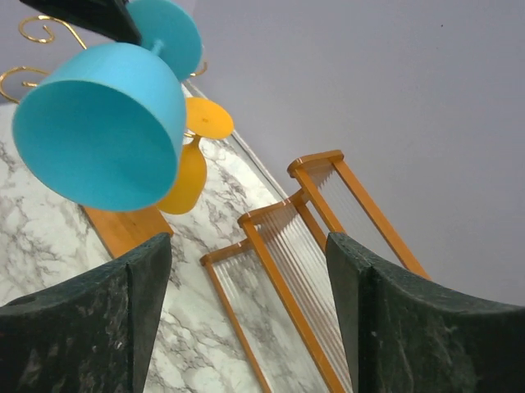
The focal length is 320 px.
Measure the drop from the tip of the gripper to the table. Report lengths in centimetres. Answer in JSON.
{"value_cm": 48.4}
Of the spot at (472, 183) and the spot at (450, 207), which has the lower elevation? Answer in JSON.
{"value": "spot at (450, 207)"}
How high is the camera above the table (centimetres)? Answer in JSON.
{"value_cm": 60.8}
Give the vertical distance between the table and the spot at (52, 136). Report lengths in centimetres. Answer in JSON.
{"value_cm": 46.2}
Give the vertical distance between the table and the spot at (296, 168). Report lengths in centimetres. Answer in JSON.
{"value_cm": 29.6}
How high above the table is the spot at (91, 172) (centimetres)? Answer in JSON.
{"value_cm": 44.5}
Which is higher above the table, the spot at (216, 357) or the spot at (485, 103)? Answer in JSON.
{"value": "spot at (485, 103)"}
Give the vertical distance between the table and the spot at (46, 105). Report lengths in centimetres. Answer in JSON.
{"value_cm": 47.8}
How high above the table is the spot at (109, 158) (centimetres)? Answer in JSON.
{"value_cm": 44.9}
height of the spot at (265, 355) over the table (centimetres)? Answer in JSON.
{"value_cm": 0.0}
